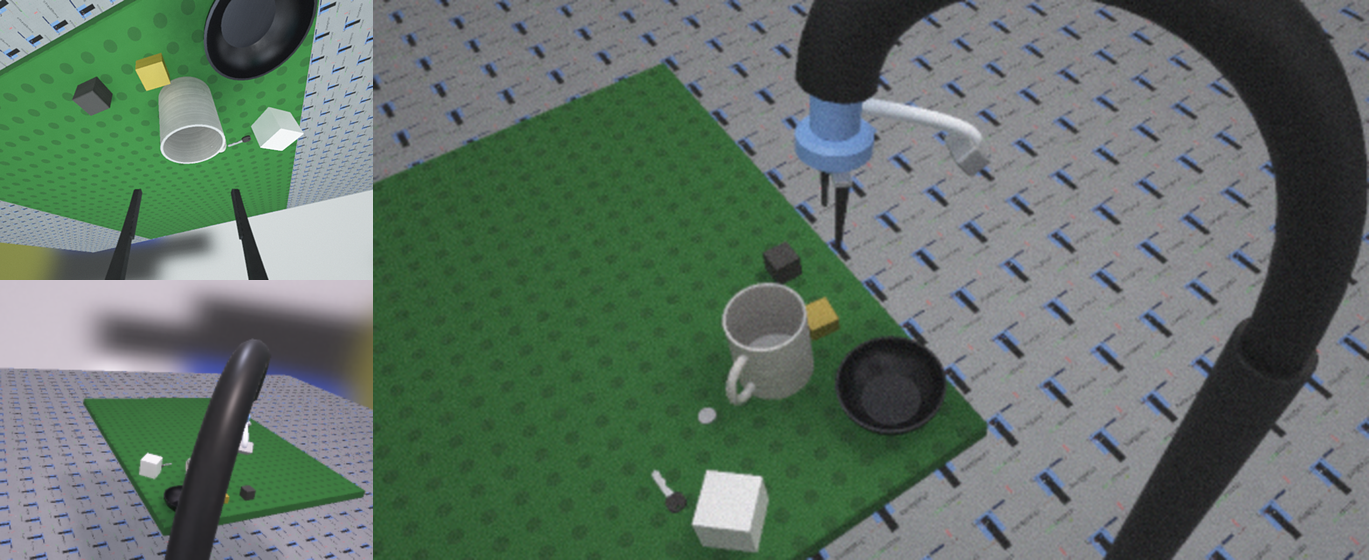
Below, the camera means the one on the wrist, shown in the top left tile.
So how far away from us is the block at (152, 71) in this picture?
23.8 cm

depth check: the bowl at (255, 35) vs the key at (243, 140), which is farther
The key

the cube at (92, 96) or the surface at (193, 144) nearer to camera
The cube at (92, 96)

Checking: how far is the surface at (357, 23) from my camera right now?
105.9 cm

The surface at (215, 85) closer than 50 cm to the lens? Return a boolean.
True

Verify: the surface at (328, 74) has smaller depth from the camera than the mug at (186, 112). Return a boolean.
False

